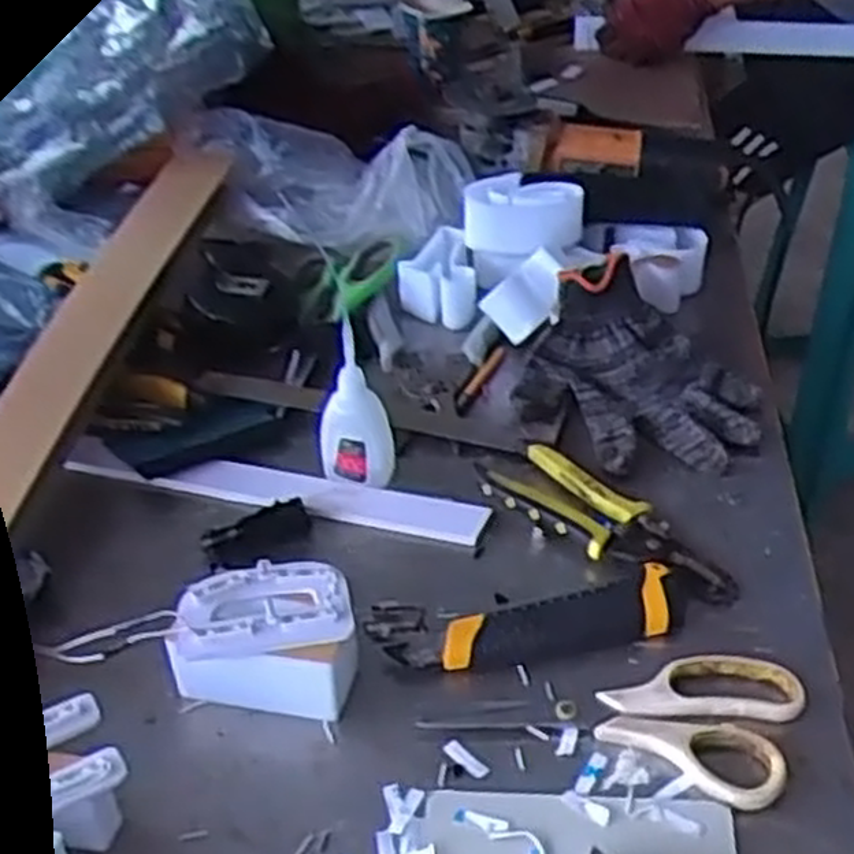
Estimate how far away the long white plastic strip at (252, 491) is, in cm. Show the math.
Opposite edges: (70, 451), (484, 529)
Actual size across the view ≈ 26.1 cm
Apparent size = √((484 - 70)² + (529 - 451)²) = 421 px
Focal length ≈ 1080 px
Depth = focal length × actual size / apparent size = 1080 × 26.1 / 421 = 67.0 cm
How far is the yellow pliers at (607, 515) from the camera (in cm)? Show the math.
Opposite edges: (487, 464), (730, 603)
Actual size across the view ≈ 16.9 cm
Apparent size = √((730 - 487)² + (603 - 464)²) = 280 px
Depth = focal length × actual size / apparent size = 1080 × 16.9 / 280 = 65.2 cm
